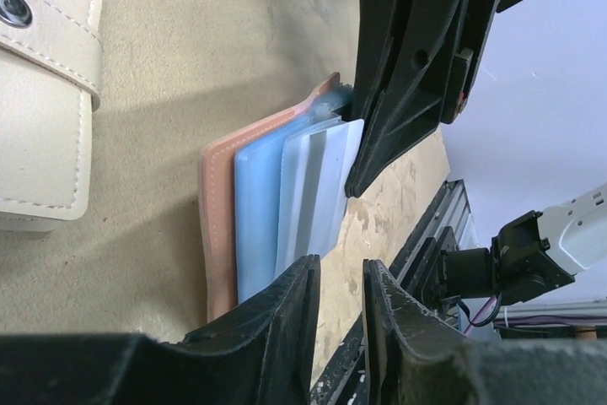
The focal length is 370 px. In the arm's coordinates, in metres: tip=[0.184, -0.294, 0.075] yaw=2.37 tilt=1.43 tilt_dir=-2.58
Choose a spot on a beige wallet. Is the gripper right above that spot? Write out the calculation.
Beige wallet: at (50, 50)
Going straight down, the gripper lands at: (223, 284)
Error right in the image ≈ -0.103 m
Error up in the image ≈ 0.040 m
Image right, in the arm's axes = (cos(yaw), sin(yaw)) = (cos(2.37), sin(2.37)) = (-0.717, 0.697)
Image up, in the arm's axes = (-sin(yaw), cos(yaw)) = (-0.697, -0.717)
Move = error right × image right + error up × image up = -0.103 × (-0.717, 0.697) + 0.040 × (-0.697, -0.717) = (0.046, -0.100) m
New position = tip + move = (0.184, -0.294) + (0.046, -0.100) = (0.230, -0.394) m
Distance to move = √(0.046² + (-0.100)²) = 0.110 m
Lined up (within 0.02 m)? 0.110 ≥ 0.02, so no
